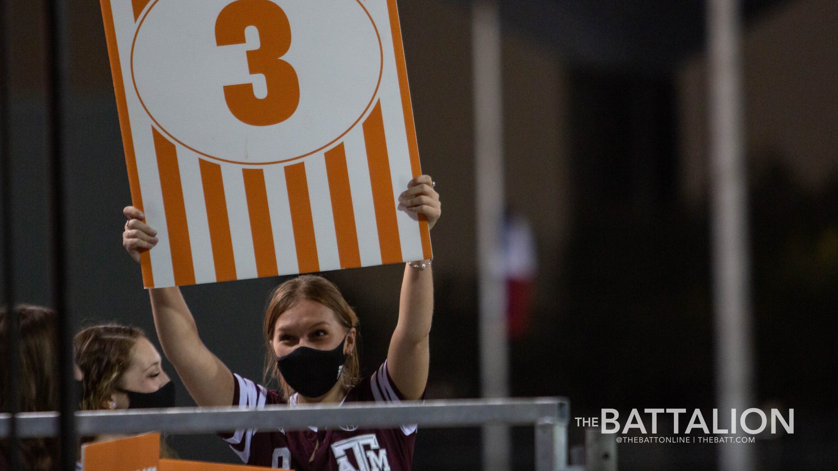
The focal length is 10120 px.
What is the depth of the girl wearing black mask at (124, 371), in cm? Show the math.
Opposite edges: (75, 376), (168, 376)
True span ≈ 19.4 cm
Span in pixels = 168 - 75 = 93 px
Depth = focal length × true span / span in pixels = 10120 × 19.4 / 93 = 2111.1 cm
